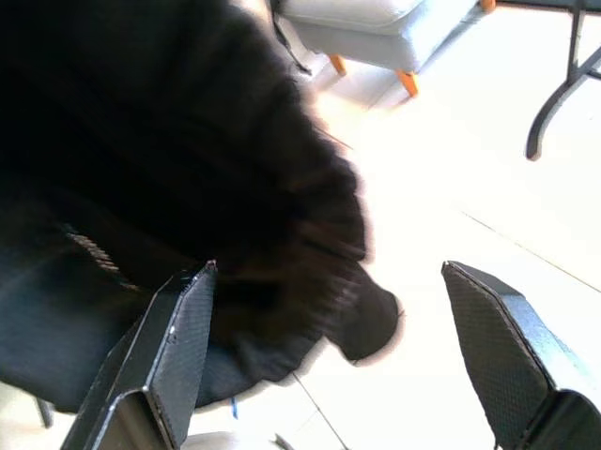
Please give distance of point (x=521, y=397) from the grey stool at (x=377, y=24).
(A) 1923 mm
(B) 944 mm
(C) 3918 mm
(B) 944 mm
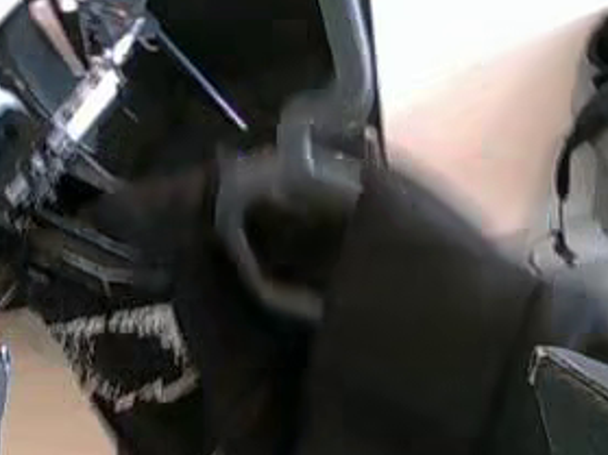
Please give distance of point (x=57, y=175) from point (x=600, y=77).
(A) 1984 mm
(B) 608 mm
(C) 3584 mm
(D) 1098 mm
(D) 1098 mm
